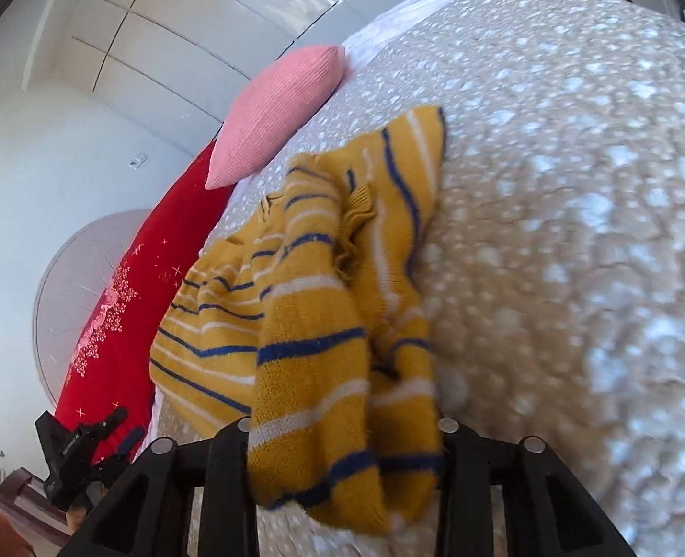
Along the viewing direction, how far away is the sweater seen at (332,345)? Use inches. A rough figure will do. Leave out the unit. 4
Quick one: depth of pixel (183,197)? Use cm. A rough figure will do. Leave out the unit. 75
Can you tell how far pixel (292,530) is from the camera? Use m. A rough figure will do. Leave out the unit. 0.12
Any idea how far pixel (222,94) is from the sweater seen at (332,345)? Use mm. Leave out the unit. 2324
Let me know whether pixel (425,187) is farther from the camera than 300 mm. no
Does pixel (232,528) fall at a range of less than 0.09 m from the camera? yes
